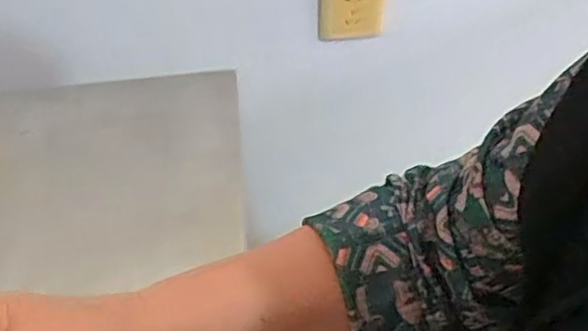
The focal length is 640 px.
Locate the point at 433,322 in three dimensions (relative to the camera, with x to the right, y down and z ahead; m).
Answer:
(0.082, 0.092, 0.380)

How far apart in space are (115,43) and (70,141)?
469mm

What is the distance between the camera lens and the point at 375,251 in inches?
14.66

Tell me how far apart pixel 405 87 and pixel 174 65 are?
0.413 meters

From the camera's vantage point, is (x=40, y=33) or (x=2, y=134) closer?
(x=2, y=134)

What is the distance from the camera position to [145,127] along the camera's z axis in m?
0.546

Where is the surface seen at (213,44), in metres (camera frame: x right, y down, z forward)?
(-0.114, -0.172, 0.902)

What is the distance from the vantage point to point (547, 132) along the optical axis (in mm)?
303

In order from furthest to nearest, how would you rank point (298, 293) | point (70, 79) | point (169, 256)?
point (70, 79) → point (169, 256) → point (298, 293)

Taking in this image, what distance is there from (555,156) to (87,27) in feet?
2.501

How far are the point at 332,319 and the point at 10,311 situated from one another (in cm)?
16.9

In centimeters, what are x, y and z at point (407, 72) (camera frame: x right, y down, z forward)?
(19.7, -16.2, 111.8)

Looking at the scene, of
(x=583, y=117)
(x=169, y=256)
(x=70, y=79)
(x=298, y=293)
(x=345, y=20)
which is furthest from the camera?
(x=70, y=79)

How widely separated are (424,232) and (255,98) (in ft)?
2.147

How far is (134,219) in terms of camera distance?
1.653 ft

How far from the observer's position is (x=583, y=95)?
298 millimetres

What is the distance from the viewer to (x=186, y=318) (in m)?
0.324

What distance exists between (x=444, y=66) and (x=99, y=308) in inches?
37.45

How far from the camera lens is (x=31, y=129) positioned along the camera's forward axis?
21.95 inches

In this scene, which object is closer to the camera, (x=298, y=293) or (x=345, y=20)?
(x=298, y=293)

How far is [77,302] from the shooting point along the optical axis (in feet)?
1.005

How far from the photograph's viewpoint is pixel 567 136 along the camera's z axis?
1.007 feet

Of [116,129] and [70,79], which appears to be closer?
[116,129]
